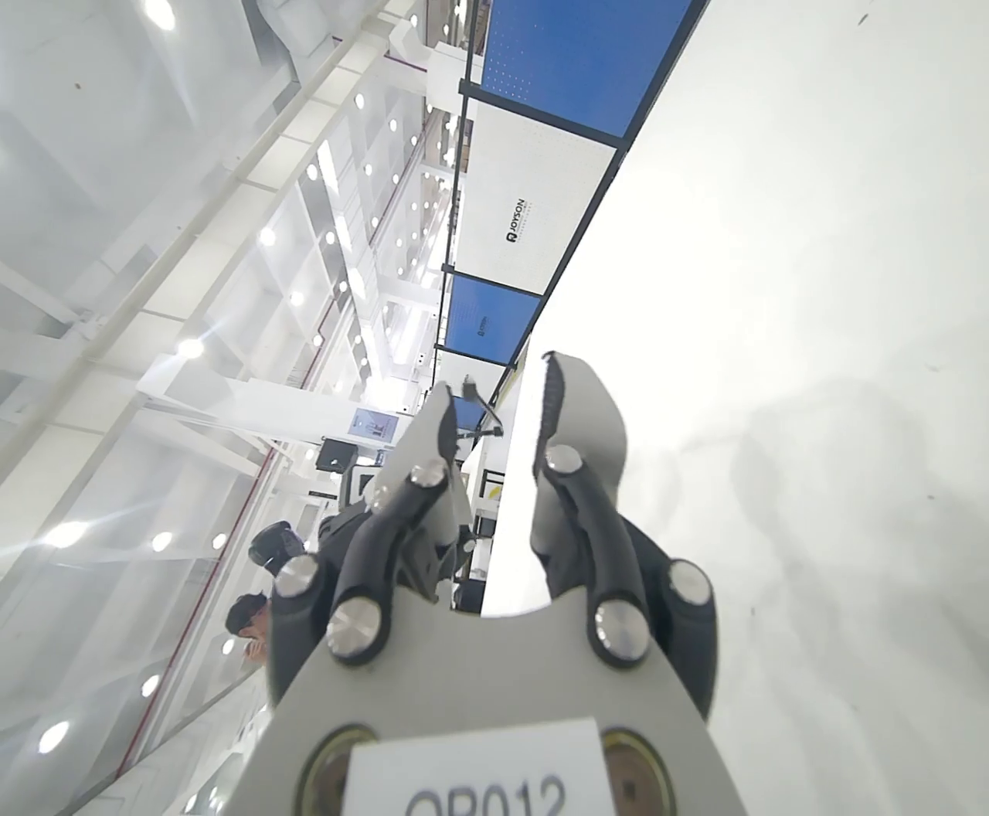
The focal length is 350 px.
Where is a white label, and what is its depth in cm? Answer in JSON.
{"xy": [547, 769], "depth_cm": 4.3}
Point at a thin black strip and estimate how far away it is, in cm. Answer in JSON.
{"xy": [468, 89], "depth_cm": 183.1}
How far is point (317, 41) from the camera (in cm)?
426.4
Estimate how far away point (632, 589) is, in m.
0.06
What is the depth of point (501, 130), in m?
1.99
